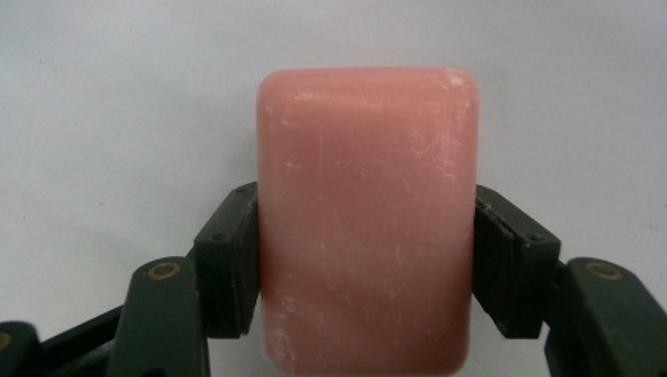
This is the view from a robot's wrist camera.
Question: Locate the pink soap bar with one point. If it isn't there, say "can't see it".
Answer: (367, 212)

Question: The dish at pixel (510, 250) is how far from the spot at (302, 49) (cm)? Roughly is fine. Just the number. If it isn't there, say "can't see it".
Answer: can't see it

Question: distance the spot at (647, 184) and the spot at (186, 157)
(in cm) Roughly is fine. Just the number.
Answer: 14

